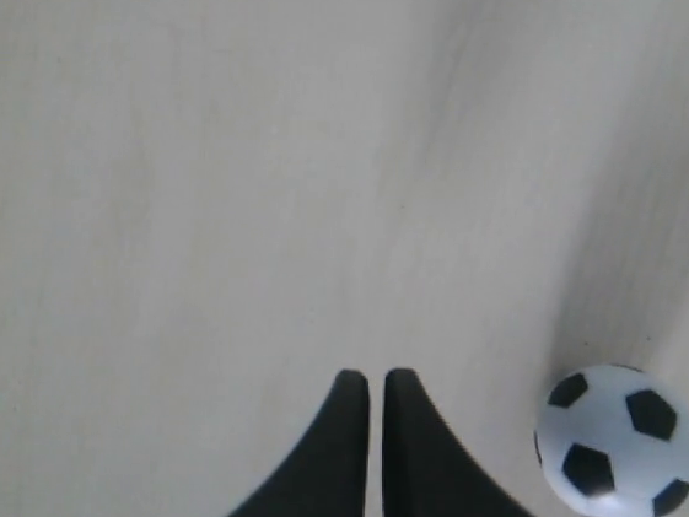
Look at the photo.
> depth from camera for the ball
4.9 inches.
> how much sideways and how much vertical for the gripper to target the ball
Right: 1.9 inches, then down: 0.3 inches.
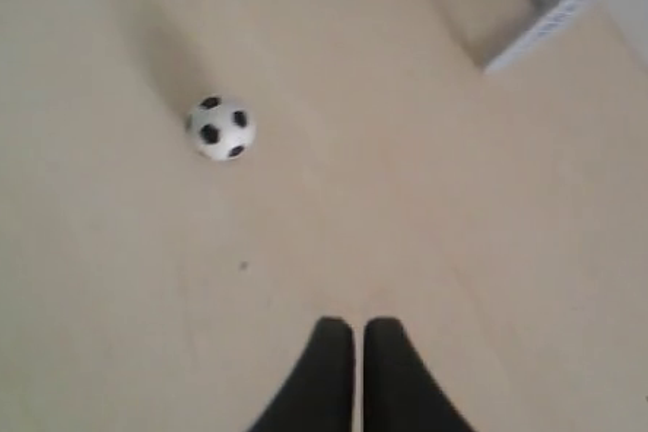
> depth from camera for the ball
14.6 inches.
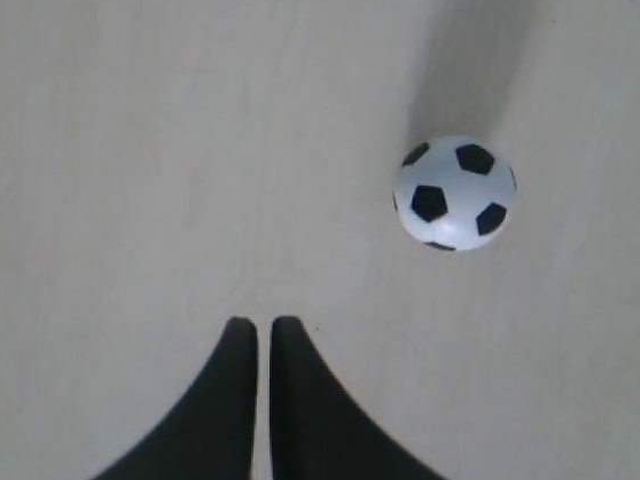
> depth from camera for the ball
6.2 inches.
